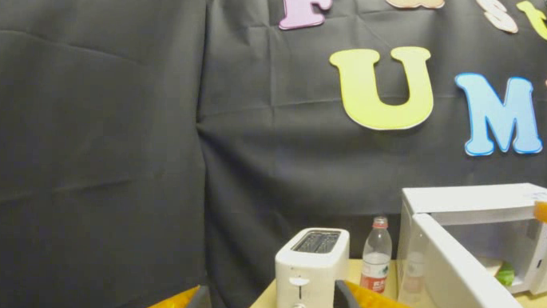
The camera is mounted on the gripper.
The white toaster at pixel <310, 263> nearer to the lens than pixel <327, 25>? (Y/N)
Y
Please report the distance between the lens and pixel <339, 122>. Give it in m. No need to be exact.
About 0.78 m.
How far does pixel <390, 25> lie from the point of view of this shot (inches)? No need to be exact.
I'd estimate 31 in.
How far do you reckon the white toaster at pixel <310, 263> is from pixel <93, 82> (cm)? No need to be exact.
I'd say 70 cm.
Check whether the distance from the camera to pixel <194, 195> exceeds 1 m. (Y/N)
N
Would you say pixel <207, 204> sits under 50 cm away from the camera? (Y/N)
N
